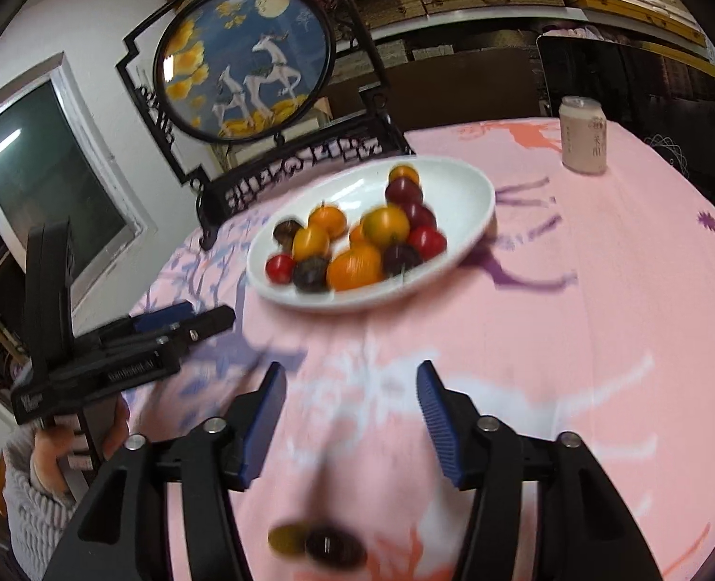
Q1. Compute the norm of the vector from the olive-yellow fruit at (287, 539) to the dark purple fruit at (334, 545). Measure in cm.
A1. Around 2.9 cm.

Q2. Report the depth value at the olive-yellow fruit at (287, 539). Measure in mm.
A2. Around 104 mm.

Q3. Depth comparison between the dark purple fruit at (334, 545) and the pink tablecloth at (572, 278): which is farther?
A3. The pink tablecloth.

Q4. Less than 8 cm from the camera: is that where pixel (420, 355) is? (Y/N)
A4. N.

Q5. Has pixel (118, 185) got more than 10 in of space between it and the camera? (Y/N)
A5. Y.

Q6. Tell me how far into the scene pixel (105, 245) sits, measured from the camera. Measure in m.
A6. Around 0.962 m.

